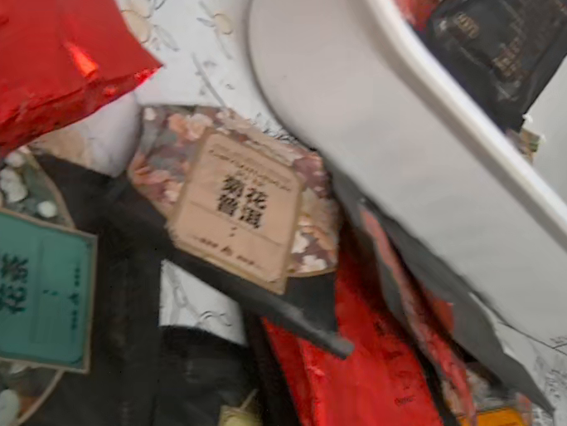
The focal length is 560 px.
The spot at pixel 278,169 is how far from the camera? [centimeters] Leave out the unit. 19.2
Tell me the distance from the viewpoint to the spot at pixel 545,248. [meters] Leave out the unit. 0.235
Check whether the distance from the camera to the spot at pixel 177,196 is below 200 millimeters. Yep
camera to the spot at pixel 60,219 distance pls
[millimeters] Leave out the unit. 149
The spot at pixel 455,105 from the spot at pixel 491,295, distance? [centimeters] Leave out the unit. 12.1
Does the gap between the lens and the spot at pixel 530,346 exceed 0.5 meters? Nope
